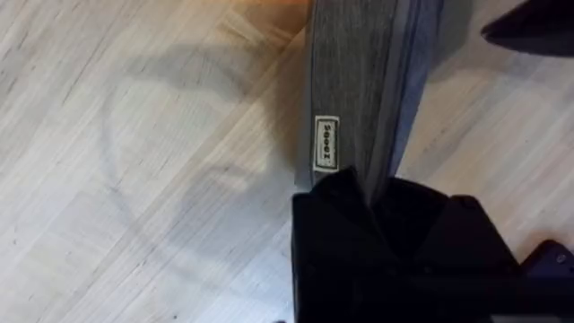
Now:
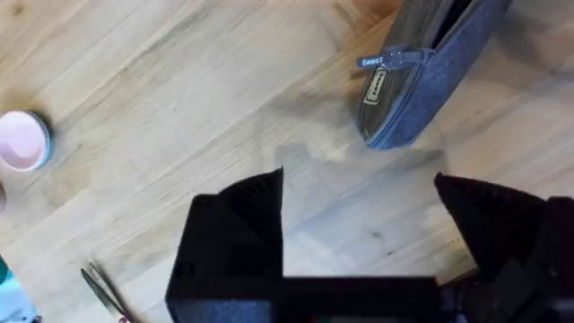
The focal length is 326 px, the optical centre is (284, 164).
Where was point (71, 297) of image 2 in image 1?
out of view
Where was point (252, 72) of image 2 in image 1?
[124, 154]
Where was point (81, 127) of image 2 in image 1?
out of view
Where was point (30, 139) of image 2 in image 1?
out of view
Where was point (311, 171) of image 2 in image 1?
[257, 264]
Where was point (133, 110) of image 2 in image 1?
out of view
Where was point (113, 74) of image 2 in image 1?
out of view
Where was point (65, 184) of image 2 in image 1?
out of view
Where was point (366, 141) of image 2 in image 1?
hidden
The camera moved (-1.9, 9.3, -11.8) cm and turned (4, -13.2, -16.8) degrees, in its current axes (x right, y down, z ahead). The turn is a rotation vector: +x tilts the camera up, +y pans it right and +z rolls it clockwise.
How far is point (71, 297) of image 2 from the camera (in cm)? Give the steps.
Same point in image 1: out of view, so can't triangulate
Depth ≈ 46.6 cm
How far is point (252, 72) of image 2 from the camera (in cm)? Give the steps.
Same point in image 1: (124, 154)
Lens distortion: small
Without the rotation = (124, 154) rotated by (-4, 13.2, 16.8) degrees = (214, 145)
Disparity in y = 145 - 72 = 73 px
Pixels from centre = 145 - 164 = -19 px
Depth = (focal length · move down - pixels from centre · move ahead) / disparity = (326 · 9.3 - (-19) · (-11.8)) / 73 = (3031.8 - 224.2) / 73 = 2807.6 / 73 = 38.5 cm
